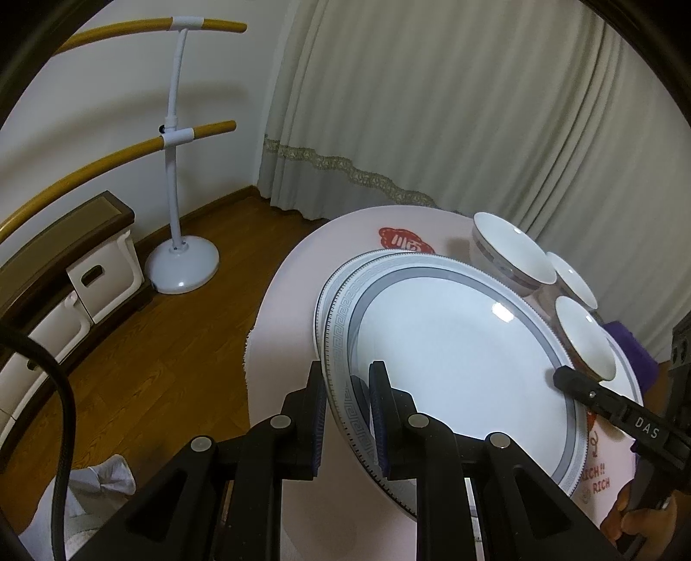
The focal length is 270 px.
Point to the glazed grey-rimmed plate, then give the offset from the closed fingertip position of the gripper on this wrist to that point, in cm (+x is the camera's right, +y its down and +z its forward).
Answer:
[453, 371], offset (7.3, 1.4, 3.5)

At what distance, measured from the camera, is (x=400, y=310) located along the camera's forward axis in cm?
17.6

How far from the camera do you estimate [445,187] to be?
1.220 m

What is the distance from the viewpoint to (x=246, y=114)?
1247 millimetres

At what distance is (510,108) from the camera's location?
2.703 ft

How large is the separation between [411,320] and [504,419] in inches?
3.76

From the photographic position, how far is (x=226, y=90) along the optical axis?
102.5cm

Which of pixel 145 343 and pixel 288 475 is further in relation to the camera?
pixel 145 343

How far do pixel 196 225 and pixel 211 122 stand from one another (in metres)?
0.603

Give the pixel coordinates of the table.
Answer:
(284, 337)

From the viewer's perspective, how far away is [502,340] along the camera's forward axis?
0.185 m

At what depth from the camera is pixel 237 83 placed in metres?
1.038

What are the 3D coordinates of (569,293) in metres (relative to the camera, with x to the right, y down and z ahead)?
(0.380, -0.004, 0.343)

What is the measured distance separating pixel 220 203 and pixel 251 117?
0.566 m

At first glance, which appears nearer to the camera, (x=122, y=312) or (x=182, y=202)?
(x=122, y=312)

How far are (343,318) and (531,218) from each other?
1.280m

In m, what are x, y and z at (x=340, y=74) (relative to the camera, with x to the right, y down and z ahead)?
(-0.008, -1.155, 1.093)

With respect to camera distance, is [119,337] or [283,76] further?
[283,76]

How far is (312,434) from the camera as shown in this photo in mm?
73
